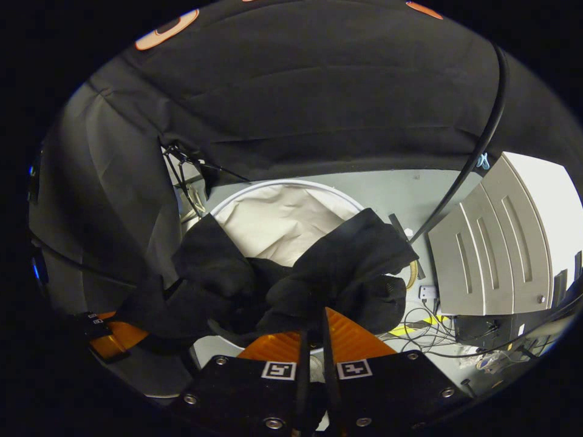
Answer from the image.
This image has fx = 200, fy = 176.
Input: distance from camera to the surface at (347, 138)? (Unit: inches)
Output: 31.6
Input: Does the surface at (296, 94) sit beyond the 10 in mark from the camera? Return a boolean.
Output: True
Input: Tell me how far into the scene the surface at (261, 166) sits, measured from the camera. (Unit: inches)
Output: 40.3
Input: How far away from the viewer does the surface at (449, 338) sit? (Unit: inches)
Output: 19.2
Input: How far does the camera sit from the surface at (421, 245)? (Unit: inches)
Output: 29.7
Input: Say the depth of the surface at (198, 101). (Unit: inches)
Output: 23.2
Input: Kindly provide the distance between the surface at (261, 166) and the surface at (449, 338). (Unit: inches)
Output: 55.9
